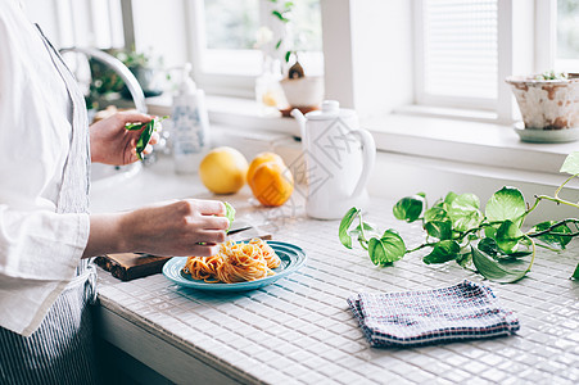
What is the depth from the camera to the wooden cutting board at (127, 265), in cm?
127.3
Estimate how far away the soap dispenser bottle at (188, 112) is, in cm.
201.2
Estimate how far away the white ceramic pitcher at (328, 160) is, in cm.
149.7
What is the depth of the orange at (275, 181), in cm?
161.3
